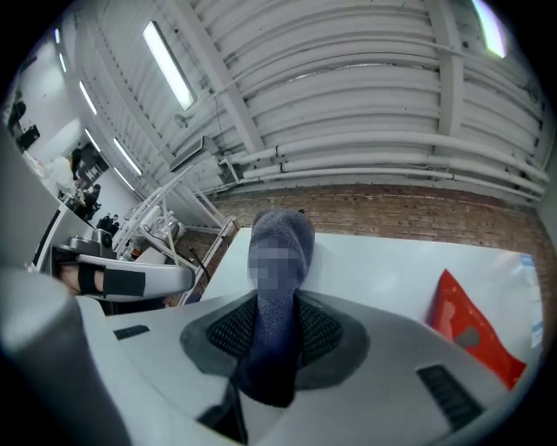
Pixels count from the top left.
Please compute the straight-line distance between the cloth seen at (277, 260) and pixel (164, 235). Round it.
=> About 109 centimeters.
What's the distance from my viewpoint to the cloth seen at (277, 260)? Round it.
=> About 10 centimeters.
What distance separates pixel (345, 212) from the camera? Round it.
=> About 91 centimeters.
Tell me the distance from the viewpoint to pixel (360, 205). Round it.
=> About 90 centimeters.
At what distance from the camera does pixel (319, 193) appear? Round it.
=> About 114 centimeters.
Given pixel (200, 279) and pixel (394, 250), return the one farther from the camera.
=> Pixel (200, 279).
